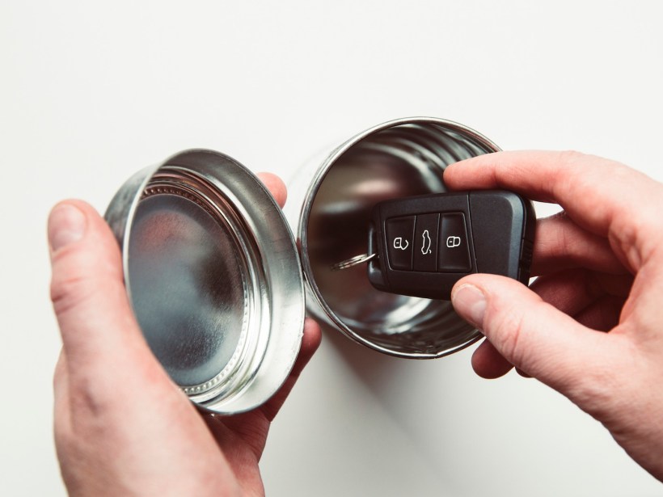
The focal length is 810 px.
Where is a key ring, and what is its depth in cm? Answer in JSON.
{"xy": [352, 262], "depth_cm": 34.0}
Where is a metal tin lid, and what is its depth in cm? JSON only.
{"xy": [212, 278], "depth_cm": 29.7}
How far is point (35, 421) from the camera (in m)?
0.323
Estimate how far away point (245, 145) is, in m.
0.343
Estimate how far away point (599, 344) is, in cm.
25.8
